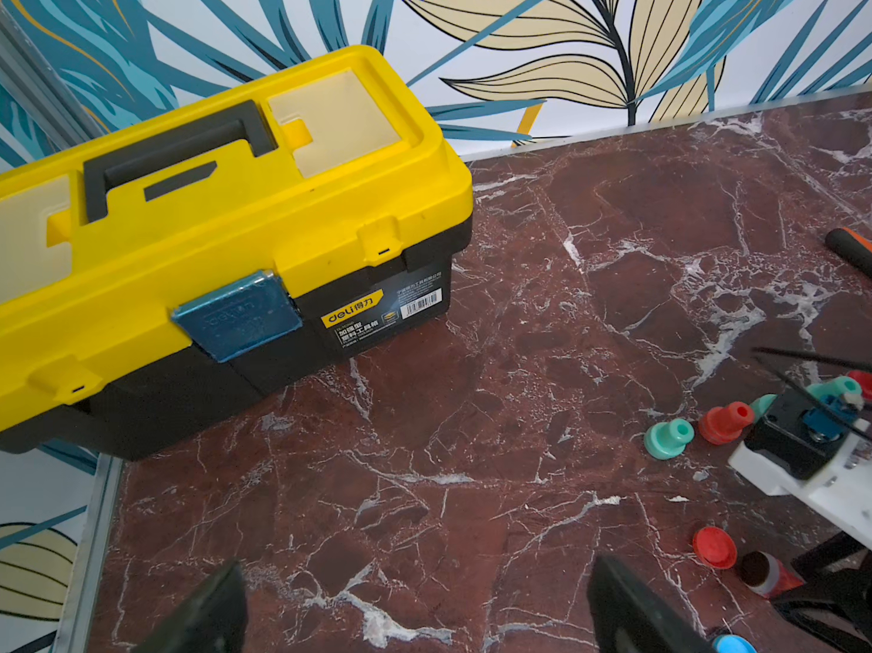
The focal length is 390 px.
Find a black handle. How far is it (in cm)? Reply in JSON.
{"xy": [151, 155], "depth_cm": 27.6}
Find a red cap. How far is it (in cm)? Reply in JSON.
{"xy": [714, 546], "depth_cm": 29.4}
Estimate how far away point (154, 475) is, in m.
0.355
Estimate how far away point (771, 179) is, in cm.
45.5
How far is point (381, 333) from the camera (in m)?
0.374
